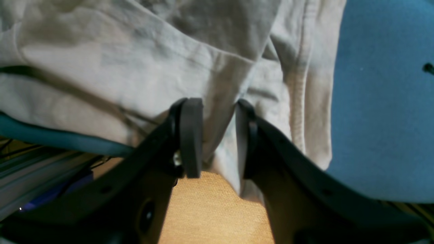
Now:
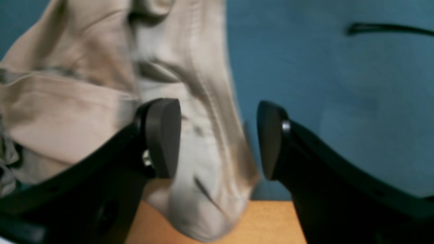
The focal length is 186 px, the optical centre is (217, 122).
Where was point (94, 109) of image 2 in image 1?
[195, 70]
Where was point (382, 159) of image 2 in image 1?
[409, 174]
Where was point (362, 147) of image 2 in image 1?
[400, 163]
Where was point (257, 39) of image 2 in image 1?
[357, 52]
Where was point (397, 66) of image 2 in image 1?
out of view
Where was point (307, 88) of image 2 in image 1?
[380, 107]
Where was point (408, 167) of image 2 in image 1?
[422, 183]
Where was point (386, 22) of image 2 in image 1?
out of view
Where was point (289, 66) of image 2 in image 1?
[374, 85]
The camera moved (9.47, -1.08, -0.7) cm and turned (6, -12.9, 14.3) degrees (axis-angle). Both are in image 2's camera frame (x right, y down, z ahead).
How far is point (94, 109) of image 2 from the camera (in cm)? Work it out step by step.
Same point in image 1: (195, 70)
Lens distortion: small
With the camera's turn undone = (195, 70) rotated by (-6, 12.9, -14.3) degrees = (227, 92)
Disparity in x = 227 - 94 = 133 px
Pixels from centre = 227 - 217 = 10 px
Depth = (focal length * move right - pixels from centre * move ahead) / disparity = (186 * 9.47 - 10 * (-0.7)) / 133 = (1761.42 - (-7)) / 133 = 1768.42 / 133 = 13.3 cm
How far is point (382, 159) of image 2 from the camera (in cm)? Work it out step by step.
Same point in image 1: (409, 174)
Lens distortion: small
With the camera's turn undone = (409, 174) rotated by (-6, 12.9, -14.3) degrees = (546, 143)
Disparity in x = 546 - 382 = 164 px
Pixels from centre = 546 - 217 = 329 px
Depth = (focal length * move right - pixels from centre * move ahead) / disparity = (186 * 9.47 - 329 * (-0.7)) / 164 = (1761.42 - (-230.3)) / 164 = 1991.72 / 164 = 12.1 cm
